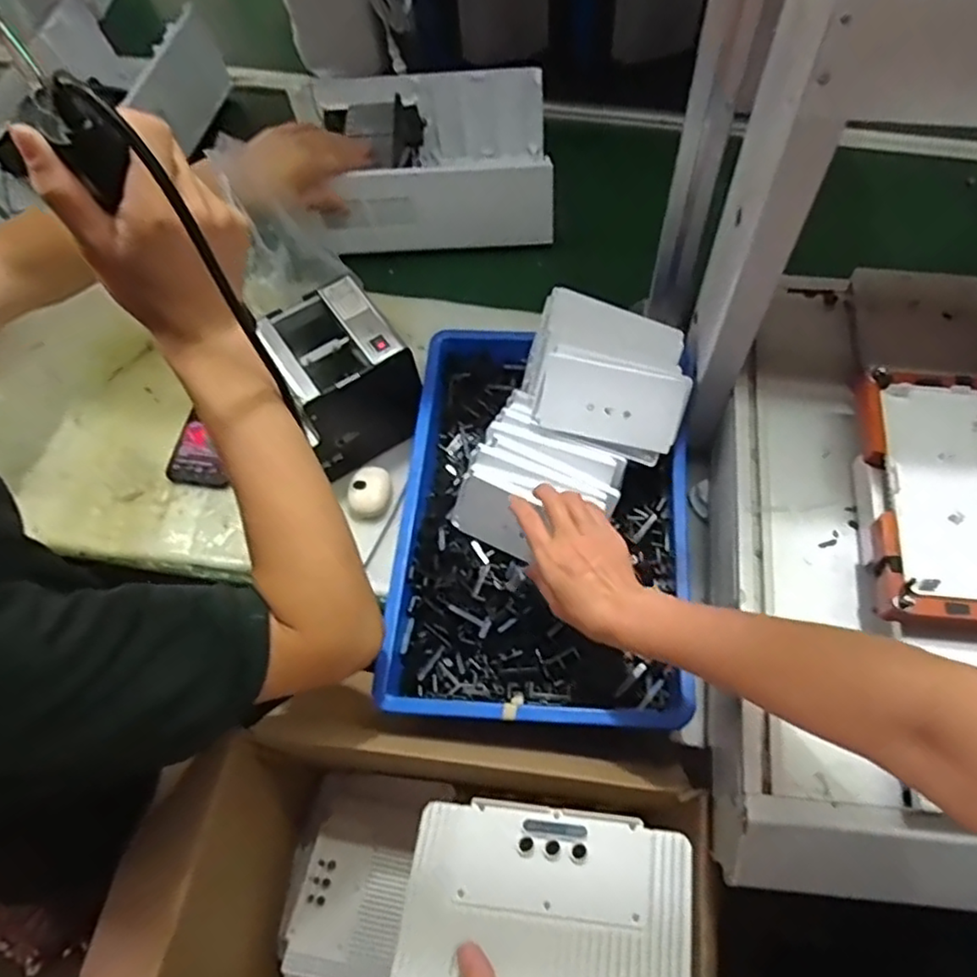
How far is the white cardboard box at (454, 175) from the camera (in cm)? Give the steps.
Endpoints: (324, 220), (554, 220)
True size ≈ 31.5 cm
Apparent size = 554 - 324 = 230 px
Focal length ≈ 650 px
Distance from the camera = focal length × true size / apparent size = 650 × 31.5 / 230 = 89.0 cm
